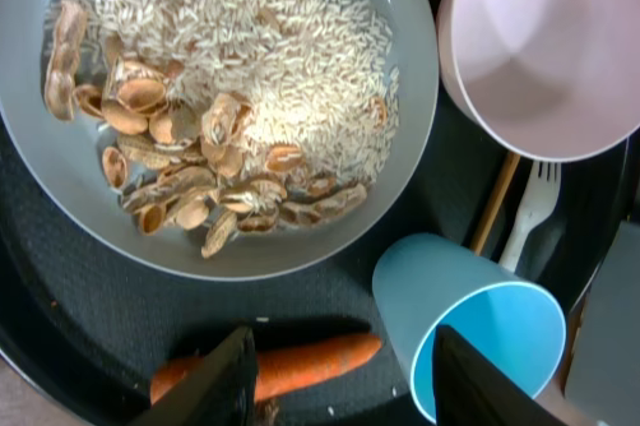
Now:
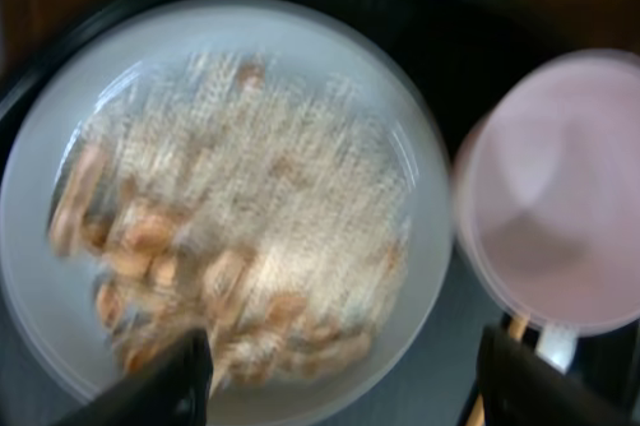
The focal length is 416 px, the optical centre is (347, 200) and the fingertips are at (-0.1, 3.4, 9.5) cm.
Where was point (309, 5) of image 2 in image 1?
out of view
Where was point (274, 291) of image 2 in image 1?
[270, 143]
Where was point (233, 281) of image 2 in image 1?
[230, 131]
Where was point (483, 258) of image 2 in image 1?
[468, 104]
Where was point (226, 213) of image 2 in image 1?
[215, 63]
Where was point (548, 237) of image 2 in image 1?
[535, 84]
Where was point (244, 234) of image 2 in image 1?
[235, 82]
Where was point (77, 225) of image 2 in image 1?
[70, 86]
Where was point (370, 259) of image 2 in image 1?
[360, 111]
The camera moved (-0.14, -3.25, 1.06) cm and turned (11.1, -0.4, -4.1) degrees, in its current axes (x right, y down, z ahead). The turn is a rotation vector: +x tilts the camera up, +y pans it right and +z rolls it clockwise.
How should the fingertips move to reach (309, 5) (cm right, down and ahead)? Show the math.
Same point in image 1: out of view, so can't triangulate
Estimated depth: about 19.0 cm
Right of the camera = (x - centre x) * depth / focal length = (309 - 347) * 19.0 / 416 = -1.7 cm
Down from the camera = (y - centre y) * depth / focal length = (5 - 200) * 19.0 / 416 = -8.9 cm
From the fingertips = (right, down, depth) - fingertips = (-1.7, -8.9, 19.0) - (-0.1, 3.4, 9.5) = (-1.6, -12.3, 9.5) cm
If I closed now, would that point be between the fingertips? no
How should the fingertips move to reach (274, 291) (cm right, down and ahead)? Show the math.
Same point in image 1: (270, 143)
Lens distortion: small
With the camera's turn undone = (270, 143) rotated by (-11.1, 0.4, 4.1) degrees = (275, 219)
Shift in y = 219 - 291 = -72 px
Pixels from centre = 219 - 200 = 19 px
Depth = (focal length * move down - pixels from centre * move ahead) / shift = (416 * (-3.25) - 19 * 1.06) / (-72) = (-1352 - 20.14) / (-72) = -1372.14 / (-72) = 19.1 cm
Right of the camera = (x - centre x) * depth / focal length = (274 - 347) * 19.1 / 416 = -3.4 cm
Down from the camera = (y - centre y) * depth / focal length = (291 - 200) * 19.1 / 416 = 4.2 cm
From the fingertips = (right, down, depth) - fingertips = (-3.4, 4.2, 19.1) - (-0.1, 3.4, 9.5) = (-3.3, 0.8, 9.6) cm
If I closed now, would that point be between the fingertips? no
